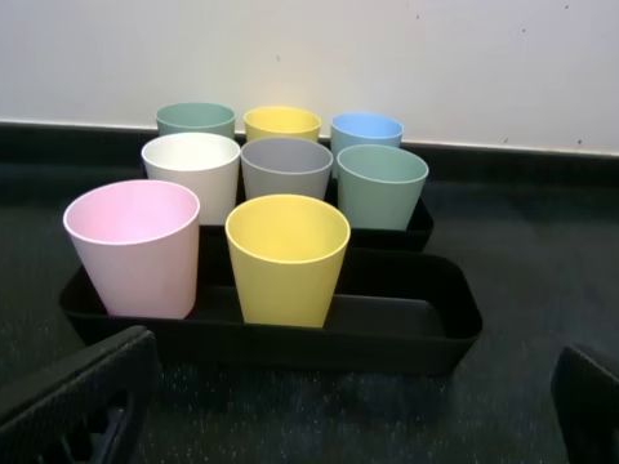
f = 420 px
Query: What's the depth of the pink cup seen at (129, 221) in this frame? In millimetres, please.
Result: The pink cup seen at (129, 221) sits about 300 mm away.
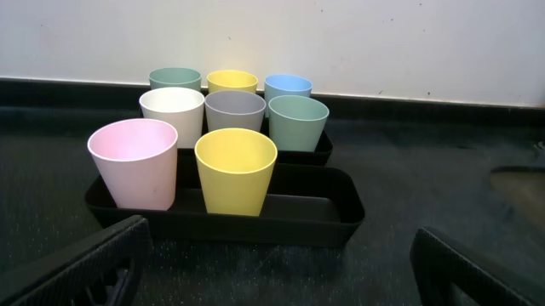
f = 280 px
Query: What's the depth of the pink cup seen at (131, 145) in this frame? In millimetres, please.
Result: The pink cup seen at (131, 145) sits about 299 mm away.
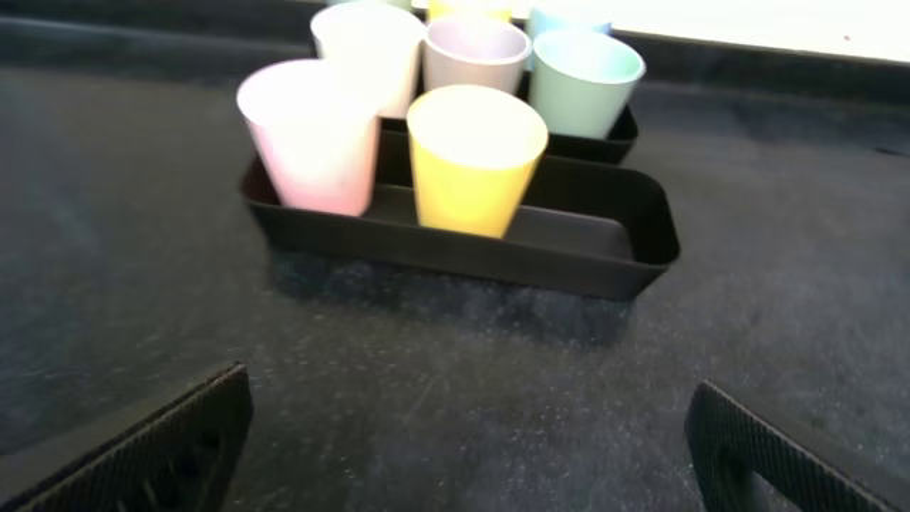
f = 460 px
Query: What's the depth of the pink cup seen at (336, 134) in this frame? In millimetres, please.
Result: The pink cup seen at (336, 134) sits about 254 mm away.
